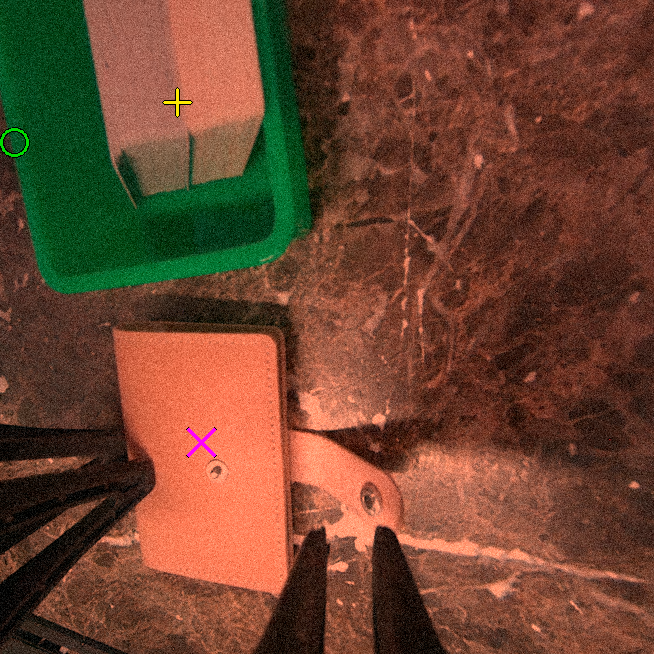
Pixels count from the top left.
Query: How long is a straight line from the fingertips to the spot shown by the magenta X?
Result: Approximately 7.9 cm.
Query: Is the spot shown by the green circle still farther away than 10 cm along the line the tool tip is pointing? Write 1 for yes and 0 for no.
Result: 0
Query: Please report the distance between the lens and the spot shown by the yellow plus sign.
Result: 9.7 cm or so.
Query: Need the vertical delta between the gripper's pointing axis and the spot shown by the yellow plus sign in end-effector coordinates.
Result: 9.6 cm up relative to the gripper axis.
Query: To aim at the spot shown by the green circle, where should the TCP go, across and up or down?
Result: About 10.7 cm to the left and 8.8 cm up.
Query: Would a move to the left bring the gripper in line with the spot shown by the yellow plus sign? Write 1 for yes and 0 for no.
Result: 1
